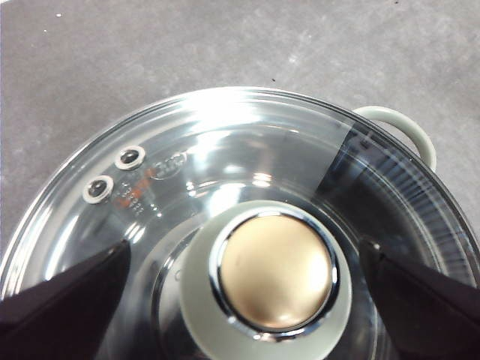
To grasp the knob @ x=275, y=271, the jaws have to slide right.
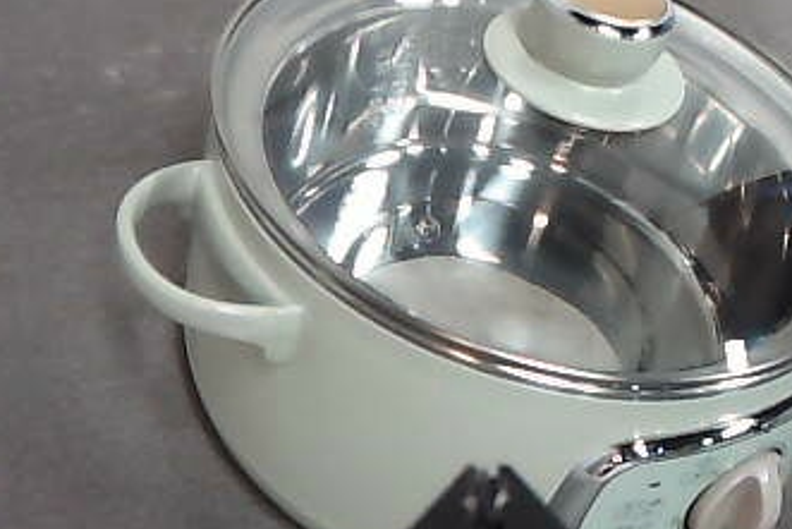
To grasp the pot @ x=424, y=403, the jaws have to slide left.
